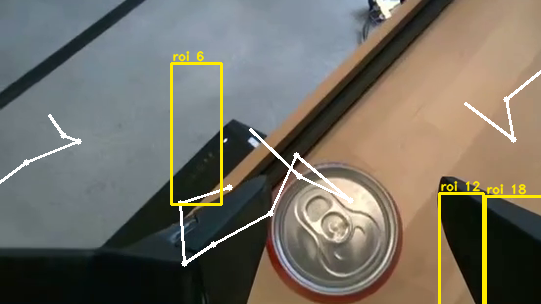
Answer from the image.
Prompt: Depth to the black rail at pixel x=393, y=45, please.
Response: 28.7 cm.

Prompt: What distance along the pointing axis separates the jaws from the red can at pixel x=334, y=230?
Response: 1.2 cm.

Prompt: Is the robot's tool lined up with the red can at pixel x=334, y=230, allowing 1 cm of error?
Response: No.

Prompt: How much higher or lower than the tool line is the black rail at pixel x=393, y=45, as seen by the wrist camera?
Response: 3.5 cm up.

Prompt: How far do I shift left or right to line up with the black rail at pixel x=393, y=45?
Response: 5.9 cm right.

